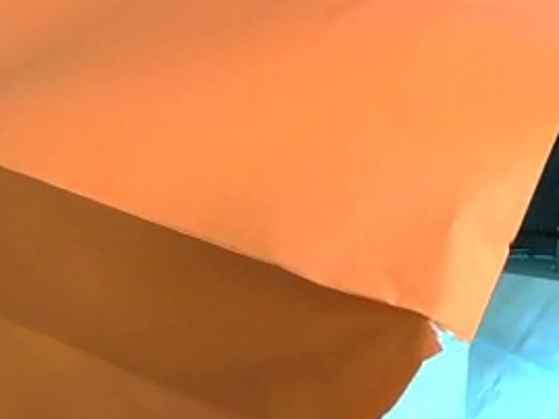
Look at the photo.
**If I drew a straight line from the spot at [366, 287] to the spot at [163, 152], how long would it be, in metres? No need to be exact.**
About 0.05 m.

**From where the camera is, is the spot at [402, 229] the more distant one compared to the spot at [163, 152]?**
No.

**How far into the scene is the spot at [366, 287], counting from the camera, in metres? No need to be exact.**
About 0.11 m.

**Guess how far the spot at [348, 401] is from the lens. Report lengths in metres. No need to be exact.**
About 0.13 m.

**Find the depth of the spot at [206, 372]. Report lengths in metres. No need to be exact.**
About 0.15 m.

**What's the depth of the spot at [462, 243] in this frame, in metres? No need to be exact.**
About 0.12 m.

